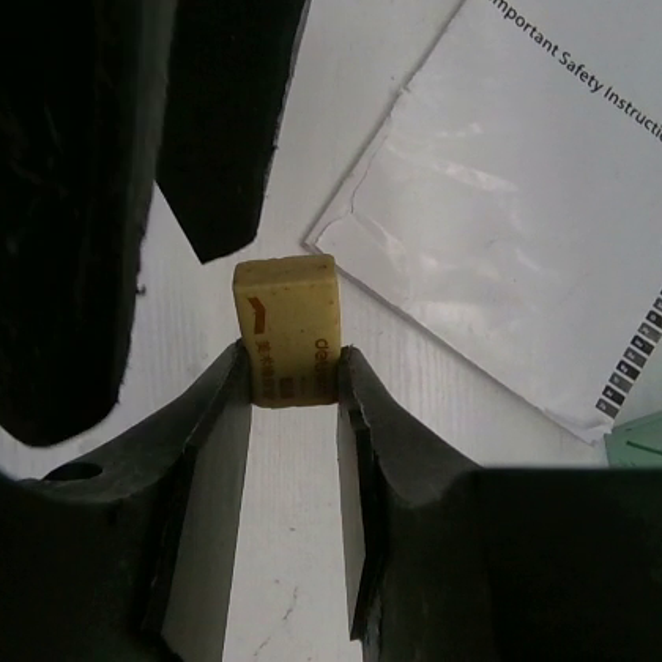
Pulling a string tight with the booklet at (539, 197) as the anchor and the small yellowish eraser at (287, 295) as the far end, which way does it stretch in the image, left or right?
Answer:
left
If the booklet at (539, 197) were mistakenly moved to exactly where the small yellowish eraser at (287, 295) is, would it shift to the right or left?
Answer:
left
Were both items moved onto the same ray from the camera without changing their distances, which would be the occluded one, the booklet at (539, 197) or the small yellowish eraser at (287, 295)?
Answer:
the booklet
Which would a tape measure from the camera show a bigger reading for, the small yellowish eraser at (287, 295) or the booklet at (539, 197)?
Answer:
the booklet
